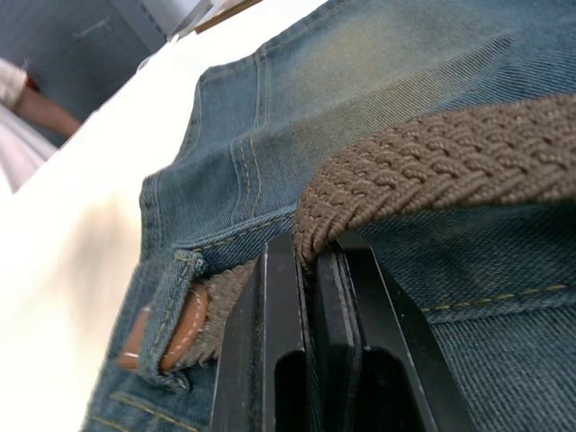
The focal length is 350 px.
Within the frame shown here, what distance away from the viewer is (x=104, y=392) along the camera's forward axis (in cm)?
12.0

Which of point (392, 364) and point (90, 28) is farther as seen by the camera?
point (90, 28)

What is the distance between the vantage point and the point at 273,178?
0.159 m

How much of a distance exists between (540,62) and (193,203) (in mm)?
156

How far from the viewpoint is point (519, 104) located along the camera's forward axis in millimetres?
73

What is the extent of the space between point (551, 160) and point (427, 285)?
42 mm

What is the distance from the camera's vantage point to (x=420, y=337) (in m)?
0.060

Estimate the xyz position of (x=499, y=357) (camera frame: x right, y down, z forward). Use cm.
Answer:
(4.7, 3.2, 7.7)

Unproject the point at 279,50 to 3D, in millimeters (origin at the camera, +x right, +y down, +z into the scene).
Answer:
(-7, -135, 293)

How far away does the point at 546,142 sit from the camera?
6.2 centimetres

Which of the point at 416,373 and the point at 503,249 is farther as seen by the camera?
the point at 503,249

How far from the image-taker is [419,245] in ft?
0.319

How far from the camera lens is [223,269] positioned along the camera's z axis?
0.428ft

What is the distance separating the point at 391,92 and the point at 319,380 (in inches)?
5.73

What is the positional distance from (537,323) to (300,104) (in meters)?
0.174

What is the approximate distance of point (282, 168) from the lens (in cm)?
16.2

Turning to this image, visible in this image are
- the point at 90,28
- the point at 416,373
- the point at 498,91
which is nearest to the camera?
the point at 416,373

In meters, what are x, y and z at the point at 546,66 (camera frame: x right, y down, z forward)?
(0.091, -0.052, 0.123)

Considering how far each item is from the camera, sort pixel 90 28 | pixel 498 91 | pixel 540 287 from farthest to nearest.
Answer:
pixel 90 28 → pixel 498 91 → pixel 540 287

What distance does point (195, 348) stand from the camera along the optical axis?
4.03 inches

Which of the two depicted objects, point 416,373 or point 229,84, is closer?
point 416,373

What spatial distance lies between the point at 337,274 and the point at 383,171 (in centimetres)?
2.2

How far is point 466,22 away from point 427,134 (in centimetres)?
15.6
